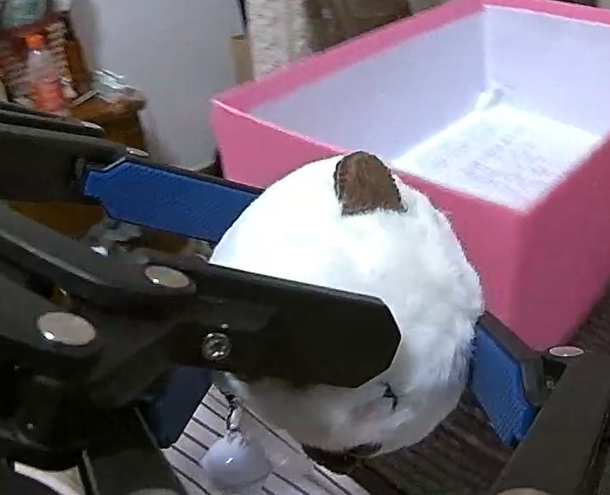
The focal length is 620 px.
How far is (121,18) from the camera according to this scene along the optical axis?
1.473m

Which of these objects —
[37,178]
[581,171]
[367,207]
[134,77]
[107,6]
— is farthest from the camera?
[134,77]

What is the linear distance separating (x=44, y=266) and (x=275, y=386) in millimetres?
55

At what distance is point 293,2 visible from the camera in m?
1.091

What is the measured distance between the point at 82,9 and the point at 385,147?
1.221 meters

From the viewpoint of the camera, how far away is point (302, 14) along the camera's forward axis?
3.646ft

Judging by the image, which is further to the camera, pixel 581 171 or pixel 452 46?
pixel 452 46

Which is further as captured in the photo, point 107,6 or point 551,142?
point 107,6

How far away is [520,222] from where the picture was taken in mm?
222

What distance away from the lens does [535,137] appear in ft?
1.588

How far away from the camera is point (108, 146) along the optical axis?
17.2cm

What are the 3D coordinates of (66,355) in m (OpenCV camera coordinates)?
(-0.028, 0.013, 0.070)

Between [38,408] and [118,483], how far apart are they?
0.015m

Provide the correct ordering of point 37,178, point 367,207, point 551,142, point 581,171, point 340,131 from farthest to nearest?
1. point 551,142
2. point 340,131
3. point 581,171
4. point 37,178
5. point 367,207

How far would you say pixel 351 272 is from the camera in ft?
0.408

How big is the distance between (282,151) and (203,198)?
138 millimetres

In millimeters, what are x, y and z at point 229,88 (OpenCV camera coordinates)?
(-218, -448, 1738)

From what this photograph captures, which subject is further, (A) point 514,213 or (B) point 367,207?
(A) point 514,213

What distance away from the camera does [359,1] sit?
151.2cm

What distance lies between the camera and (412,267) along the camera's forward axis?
0.127 m

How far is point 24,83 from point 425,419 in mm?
1252

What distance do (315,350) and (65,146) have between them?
98mm

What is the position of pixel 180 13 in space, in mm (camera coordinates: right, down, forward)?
(-335, -615, 1568)
